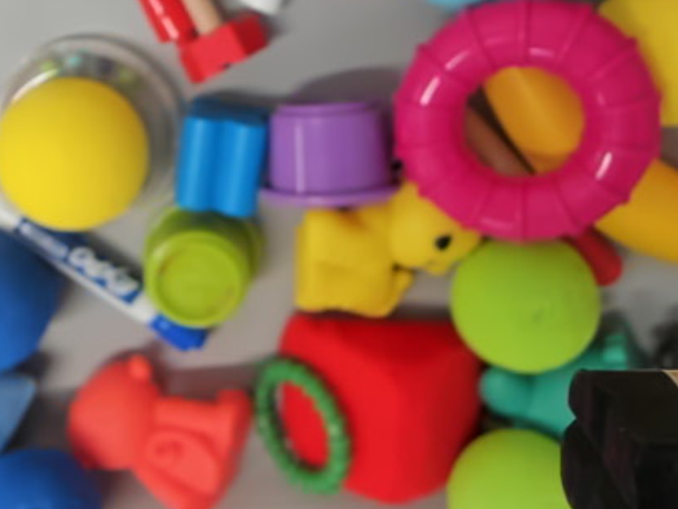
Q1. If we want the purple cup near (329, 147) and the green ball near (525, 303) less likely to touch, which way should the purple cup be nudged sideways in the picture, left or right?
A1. Left

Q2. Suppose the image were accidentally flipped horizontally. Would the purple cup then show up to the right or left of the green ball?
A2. Right

